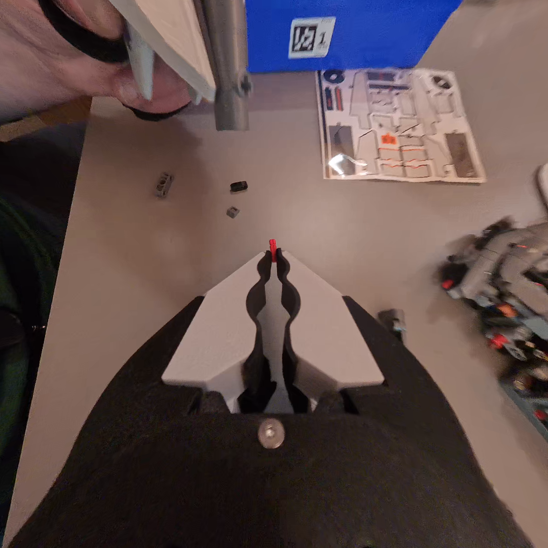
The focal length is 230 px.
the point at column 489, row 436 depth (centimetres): 16.8
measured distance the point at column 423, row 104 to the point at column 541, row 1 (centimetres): 27.8
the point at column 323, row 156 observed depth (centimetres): 22.4
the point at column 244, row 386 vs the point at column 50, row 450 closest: point at column 244, row 386
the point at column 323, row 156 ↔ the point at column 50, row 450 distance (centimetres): 31.0
